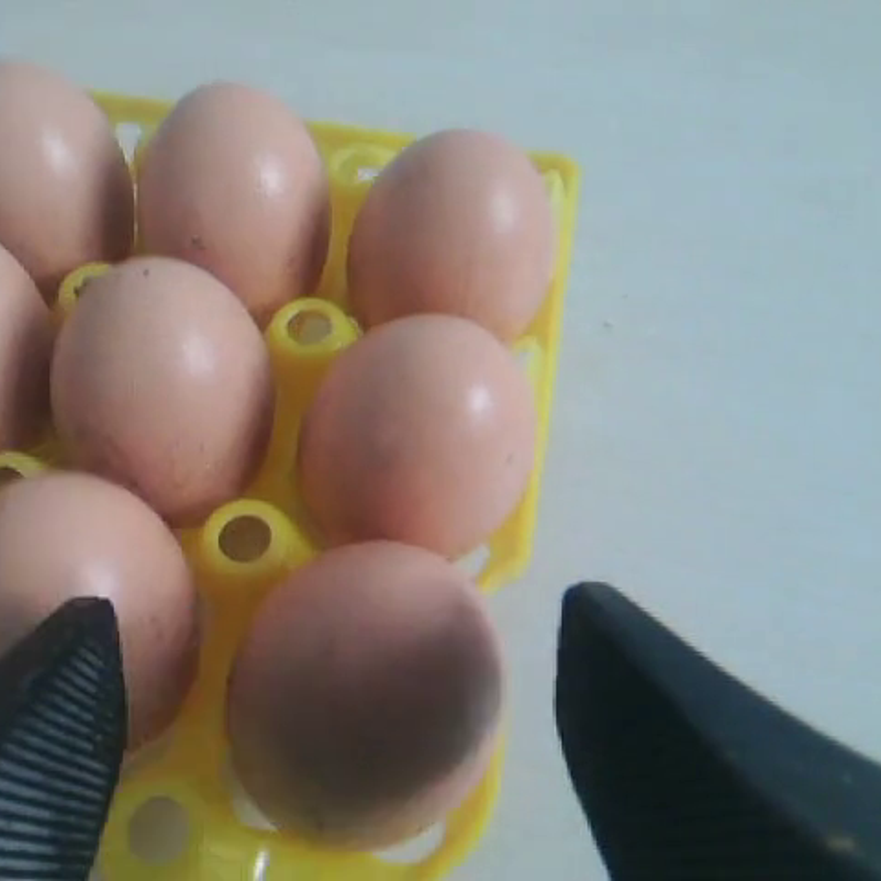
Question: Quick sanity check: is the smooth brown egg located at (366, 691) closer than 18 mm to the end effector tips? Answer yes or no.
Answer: Yes

